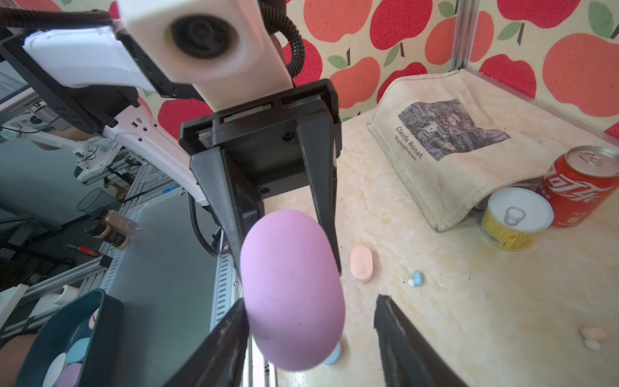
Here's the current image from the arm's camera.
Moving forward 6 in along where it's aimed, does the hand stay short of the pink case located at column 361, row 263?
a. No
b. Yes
b

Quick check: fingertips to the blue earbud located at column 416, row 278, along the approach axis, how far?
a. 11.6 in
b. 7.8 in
b

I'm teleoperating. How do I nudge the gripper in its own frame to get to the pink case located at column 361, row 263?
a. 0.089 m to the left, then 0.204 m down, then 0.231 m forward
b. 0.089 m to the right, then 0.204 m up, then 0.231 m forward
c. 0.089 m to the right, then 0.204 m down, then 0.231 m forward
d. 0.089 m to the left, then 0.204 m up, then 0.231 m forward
c

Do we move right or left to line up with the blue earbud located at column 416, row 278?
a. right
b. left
a

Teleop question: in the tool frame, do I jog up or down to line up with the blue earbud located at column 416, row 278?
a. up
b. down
b

